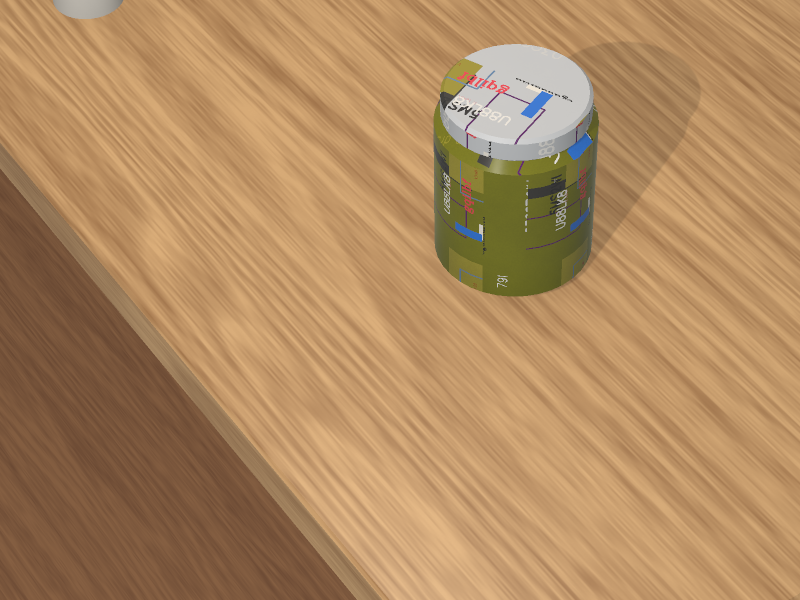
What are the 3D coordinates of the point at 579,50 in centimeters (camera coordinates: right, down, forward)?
(10.9, -15.1, 142.4)

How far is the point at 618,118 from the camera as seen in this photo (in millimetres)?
1380

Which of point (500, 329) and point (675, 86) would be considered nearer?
point (500, 329)

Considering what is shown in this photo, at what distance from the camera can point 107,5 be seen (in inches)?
57.14

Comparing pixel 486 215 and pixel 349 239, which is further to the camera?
pixel 349 239

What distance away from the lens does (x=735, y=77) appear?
4.606ft

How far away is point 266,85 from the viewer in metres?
1.41

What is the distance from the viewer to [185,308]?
1.28 m

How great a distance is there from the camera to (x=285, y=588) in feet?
6.72

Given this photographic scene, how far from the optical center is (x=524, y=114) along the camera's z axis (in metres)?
1.21

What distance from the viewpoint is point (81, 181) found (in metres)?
1.35

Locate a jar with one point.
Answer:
(514, 170)

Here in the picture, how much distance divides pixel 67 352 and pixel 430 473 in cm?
111.3

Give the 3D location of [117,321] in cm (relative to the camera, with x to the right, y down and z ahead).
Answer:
(-27.4, 2.1, 228.0)

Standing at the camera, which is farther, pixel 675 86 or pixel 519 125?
pixel 675 86

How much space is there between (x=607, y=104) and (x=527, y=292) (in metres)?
0.17

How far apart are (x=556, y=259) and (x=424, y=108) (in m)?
0.17

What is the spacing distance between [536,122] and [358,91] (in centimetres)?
22.0
